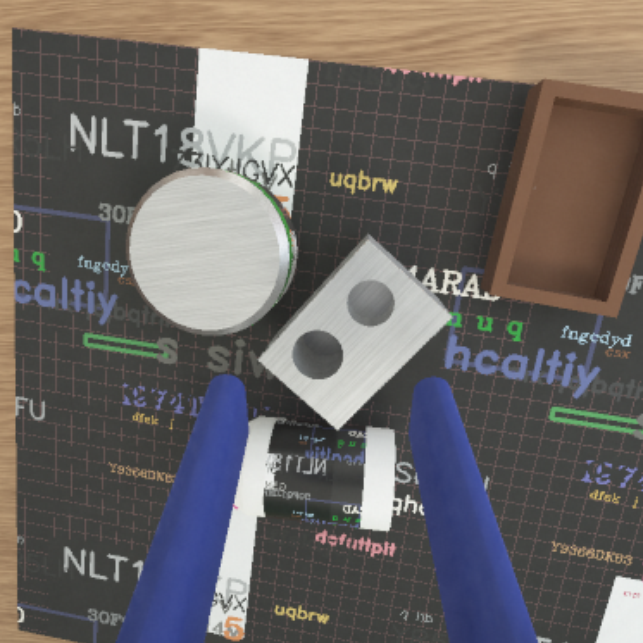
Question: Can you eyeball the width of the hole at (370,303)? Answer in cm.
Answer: 2.2 cm.

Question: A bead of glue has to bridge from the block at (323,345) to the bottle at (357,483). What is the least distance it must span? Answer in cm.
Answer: 1.0 cm.

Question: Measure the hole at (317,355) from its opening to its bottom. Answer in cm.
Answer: 3.8 cm.

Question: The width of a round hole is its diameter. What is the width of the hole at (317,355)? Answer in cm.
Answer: 2.4 cm.

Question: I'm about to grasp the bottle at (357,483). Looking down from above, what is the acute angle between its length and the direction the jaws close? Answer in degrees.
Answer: 3°.

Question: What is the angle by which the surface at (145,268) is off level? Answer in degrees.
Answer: 0°.

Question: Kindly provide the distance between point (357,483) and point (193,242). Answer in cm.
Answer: 14.4 cm.

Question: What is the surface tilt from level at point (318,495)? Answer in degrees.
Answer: 4°.

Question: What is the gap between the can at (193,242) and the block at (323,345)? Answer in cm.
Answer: 1.2 cm.

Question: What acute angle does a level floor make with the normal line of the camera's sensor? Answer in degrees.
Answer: 75°.

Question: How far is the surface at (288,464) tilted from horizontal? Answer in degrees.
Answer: 35°.

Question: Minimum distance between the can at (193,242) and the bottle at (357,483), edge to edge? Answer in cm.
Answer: 5.2 cm.

